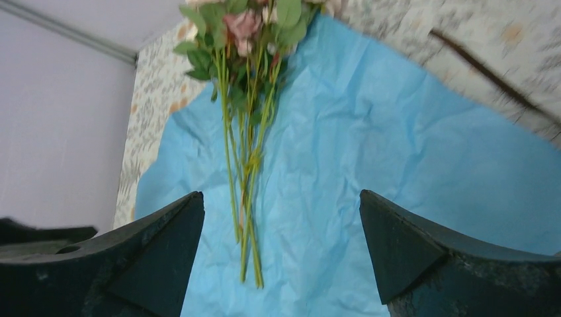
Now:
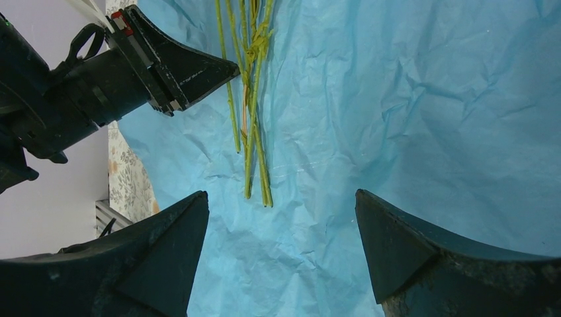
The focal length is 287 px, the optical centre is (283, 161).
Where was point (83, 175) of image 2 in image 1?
hidden
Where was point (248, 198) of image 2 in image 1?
[243, 282]
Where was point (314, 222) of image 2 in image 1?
[297, 298]
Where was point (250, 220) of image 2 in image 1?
[244, 302]
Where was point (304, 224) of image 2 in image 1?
[289, 300]
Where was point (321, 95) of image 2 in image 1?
[298, 197]
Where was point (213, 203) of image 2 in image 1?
[211, 289]
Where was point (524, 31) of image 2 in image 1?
[410, 161]
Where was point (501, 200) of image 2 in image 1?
hidden
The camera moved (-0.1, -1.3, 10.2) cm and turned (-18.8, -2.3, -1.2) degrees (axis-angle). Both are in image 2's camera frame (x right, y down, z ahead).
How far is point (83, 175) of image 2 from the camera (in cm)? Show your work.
In image 1: hidden, so can't triangulate
Estimated depth ~ 74.1 cm
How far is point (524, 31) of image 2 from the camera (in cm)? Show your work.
In image 1: (410, 161)
Lens distortion: small
Corrected for the turn = (410, 161) rotated by (18.8, 2.3, 1.2) degrees = (433, 65)
Parallax in x = 433 - 524 = -91 px
Pixels from centre = 433 - 283 = 150 px
Depth = (focal length * move right - pixels from centre * move ahead) / parallax = (287 * (-0.1) - 150 * 10.2) / (-91) = (-28.7 - 1530) / (-91) = -1558.7 / (-91) = 17.1 cm
